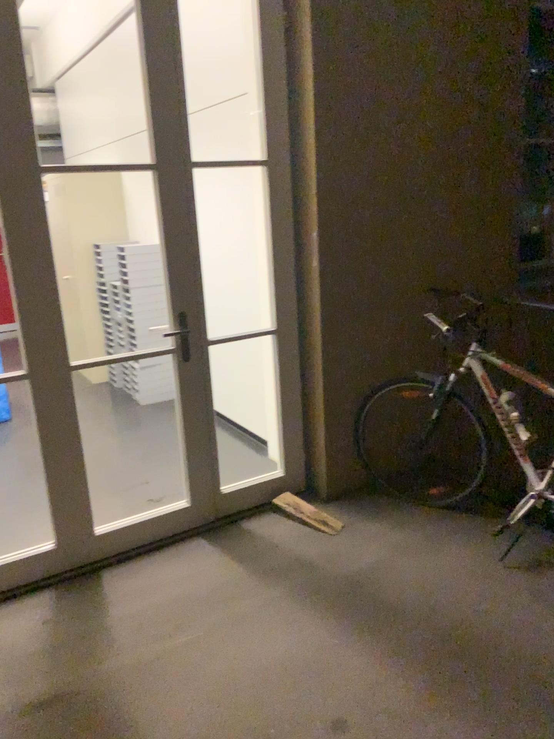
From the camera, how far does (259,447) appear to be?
3.62 m

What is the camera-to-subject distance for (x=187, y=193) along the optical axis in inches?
104

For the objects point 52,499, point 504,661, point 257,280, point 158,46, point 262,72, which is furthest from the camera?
point 257,280

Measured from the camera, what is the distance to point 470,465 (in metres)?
3.45

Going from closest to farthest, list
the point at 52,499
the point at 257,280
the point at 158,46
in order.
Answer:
the point at 158,46 → the point at 52,499 → the point at 257,280

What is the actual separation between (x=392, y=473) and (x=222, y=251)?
5.81 ft

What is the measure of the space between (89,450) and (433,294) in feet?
7.18

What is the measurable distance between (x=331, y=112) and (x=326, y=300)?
85 centimetres

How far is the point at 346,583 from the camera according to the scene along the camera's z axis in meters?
2.51

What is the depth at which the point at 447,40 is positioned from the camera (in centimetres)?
305

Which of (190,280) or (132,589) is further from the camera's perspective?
(190,280)

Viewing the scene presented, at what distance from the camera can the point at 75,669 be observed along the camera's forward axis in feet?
7.00

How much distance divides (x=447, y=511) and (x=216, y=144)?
8.52ft

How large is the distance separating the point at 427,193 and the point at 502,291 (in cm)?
82

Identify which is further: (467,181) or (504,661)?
(467,181)

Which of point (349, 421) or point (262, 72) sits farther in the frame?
point (349, 421)

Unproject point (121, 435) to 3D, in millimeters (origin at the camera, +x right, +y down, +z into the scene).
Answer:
(-1052, 507, 4188)

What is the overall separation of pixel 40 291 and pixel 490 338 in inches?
95.3

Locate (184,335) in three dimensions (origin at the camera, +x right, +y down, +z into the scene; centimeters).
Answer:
(-41, -12, 280)

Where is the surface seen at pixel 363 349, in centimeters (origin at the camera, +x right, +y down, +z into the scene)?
(45, -6, 316)

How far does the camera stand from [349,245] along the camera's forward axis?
2.96m

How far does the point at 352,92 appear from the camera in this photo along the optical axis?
2.79 metres

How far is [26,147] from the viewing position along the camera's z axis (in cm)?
234
